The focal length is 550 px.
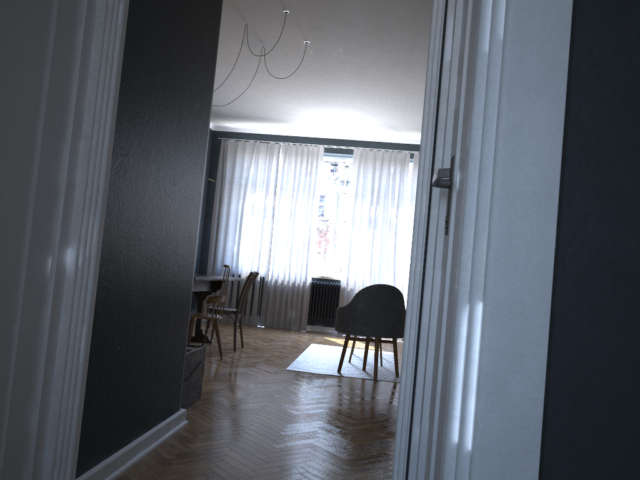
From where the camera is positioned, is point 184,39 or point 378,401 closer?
point 184,39

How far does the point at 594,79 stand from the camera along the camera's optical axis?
0.68 metres

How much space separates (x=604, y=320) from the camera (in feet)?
2.18

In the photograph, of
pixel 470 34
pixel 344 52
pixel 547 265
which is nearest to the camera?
pixel 547 265

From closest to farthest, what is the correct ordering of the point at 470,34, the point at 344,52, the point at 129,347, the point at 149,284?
the point at 470,34 → the point at 129,347 → the point at 149,284 → the point at 344,52

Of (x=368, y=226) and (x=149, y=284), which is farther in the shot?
(x=368, y=226)

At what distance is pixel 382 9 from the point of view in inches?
175

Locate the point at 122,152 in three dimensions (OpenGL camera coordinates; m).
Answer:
(-0.70, 0.35, -1.98)

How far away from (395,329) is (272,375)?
1129 millimetres

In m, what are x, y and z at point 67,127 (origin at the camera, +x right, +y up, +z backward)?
(-0.76, 0.36, -1.66)

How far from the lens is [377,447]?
2.78 m

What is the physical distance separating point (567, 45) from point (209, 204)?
8246 mm

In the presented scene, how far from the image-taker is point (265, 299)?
826 centimetres

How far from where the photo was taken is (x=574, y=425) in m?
0.66

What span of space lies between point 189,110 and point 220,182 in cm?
593

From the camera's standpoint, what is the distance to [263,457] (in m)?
2.47

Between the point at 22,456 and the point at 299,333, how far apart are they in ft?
20.6

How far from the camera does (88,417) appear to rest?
1.90 meters

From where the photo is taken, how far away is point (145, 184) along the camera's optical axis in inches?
86.2

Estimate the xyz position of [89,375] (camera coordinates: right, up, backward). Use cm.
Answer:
(-78, -43, -188)

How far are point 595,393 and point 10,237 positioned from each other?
141cm

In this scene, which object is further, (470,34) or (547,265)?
(470,34)

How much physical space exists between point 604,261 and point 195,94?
7.66 ft
